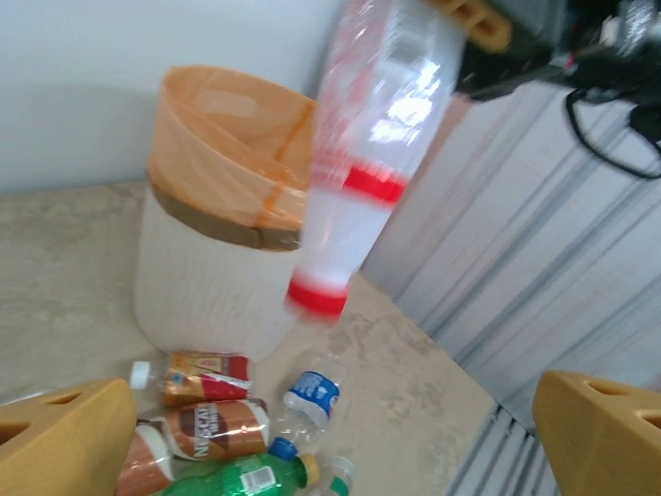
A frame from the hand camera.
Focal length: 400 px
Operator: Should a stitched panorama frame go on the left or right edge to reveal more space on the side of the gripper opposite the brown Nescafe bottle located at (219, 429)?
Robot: right
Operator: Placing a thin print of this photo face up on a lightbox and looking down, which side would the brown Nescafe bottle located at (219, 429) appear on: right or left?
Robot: left
